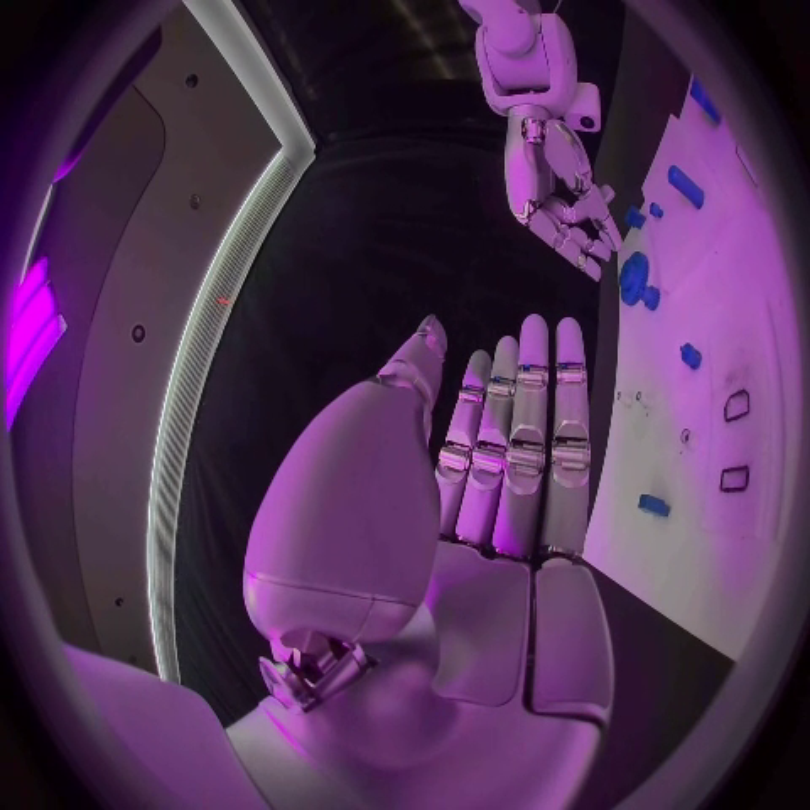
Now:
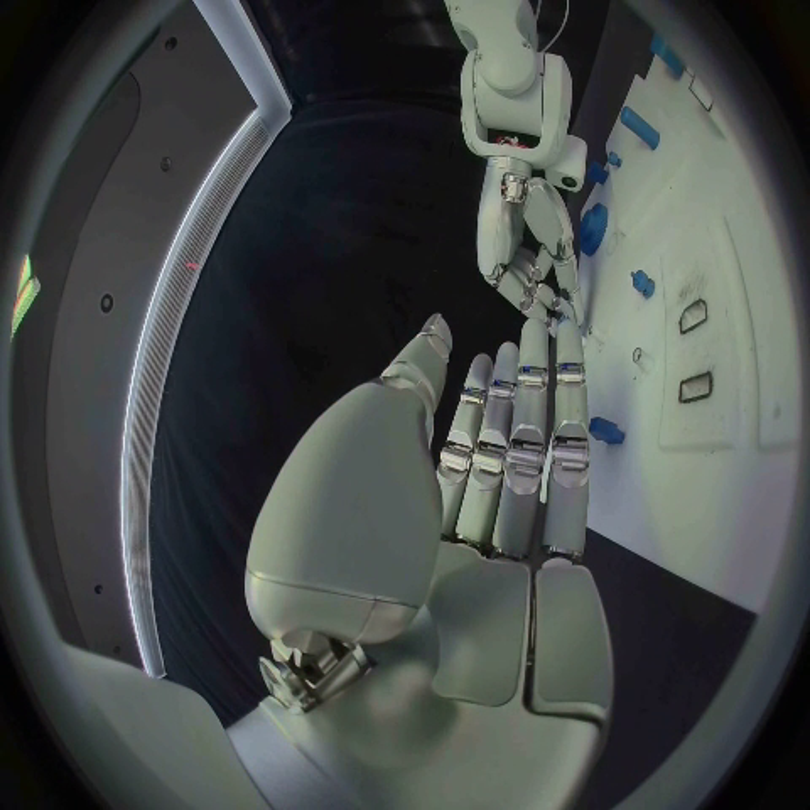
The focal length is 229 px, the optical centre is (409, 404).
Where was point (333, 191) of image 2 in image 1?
[361, 230]
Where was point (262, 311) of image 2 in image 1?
[293, 350]
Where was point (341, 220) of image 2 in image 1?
[371, 259]
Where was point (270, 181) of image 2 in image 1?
[297, 218]
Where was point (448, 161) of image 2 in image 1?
[474, 196]
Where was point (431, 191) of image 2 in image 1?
[459, 229]
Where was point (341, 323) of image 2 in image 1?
[375, 366]
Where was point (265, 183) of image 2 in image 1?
[292, 220]
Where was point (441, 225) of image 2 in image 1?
[472, 264]
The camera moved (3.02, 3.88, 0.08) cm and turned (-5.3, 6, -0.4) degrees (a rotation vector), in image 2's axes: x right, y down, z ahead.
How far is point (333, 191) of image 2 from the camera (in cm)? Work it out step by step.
Match in image 1: (361, 230)
Lens distortion: too large to triangulate
Depth by eye ≈ 71.0 cm
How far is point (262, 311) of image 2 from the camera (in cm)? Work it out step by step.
Match in image 1: (293, 350)
Lens distortion: too large to triangulate
Depth by eye ≈ 70.6 cm
